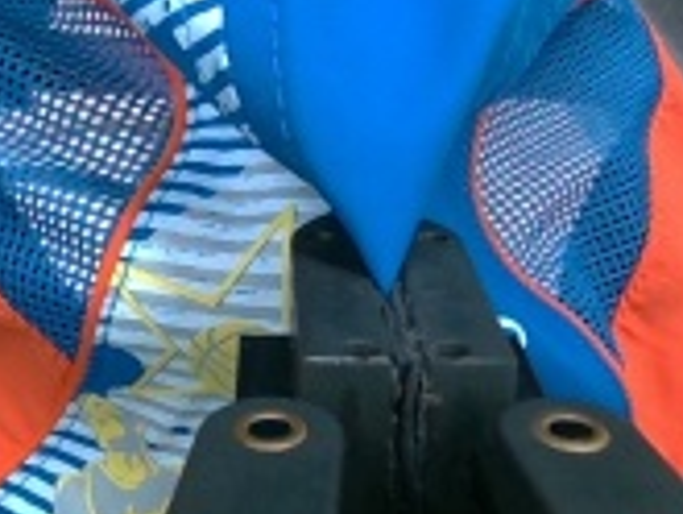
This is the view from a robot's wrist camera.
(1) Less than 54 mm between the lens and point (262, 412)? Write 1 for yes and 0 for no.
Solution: 0
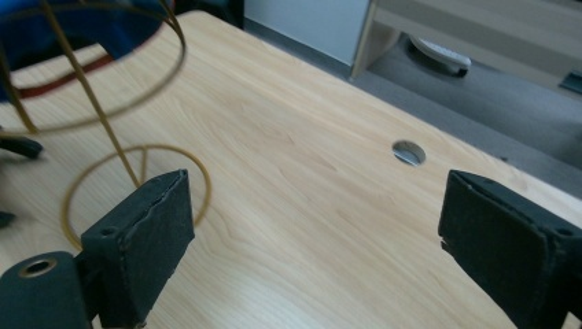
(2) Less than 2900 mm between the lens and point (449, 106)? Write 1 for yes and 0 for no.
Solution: 1
